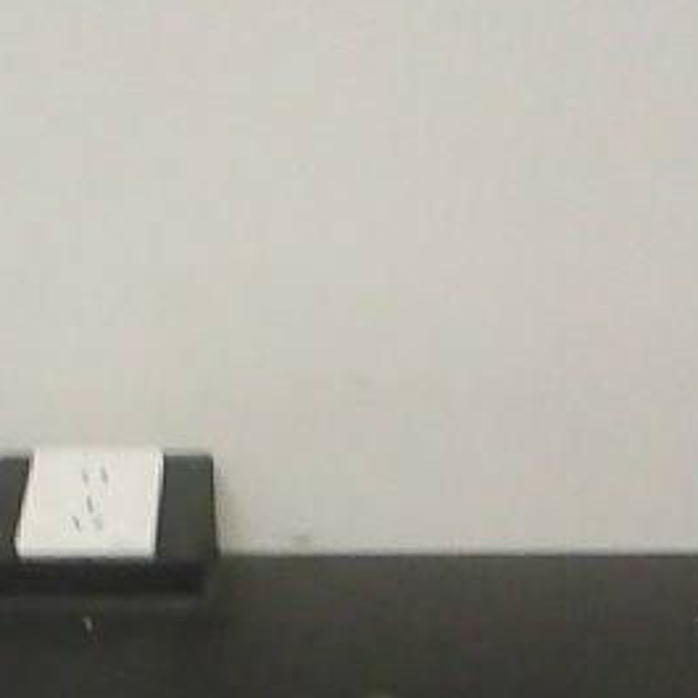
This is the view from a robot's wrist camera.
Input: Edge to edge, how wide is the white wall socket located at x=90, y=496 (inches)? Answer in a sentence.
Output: From the image, the width of the white wall socket located at x=90, y=496 is estimated at 3.4 in.
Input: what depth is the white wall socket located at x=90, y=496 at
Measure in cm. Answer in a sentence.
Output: Measured from the camera, the white wall socket located at x=90, y=496 is 82.5 cm away.
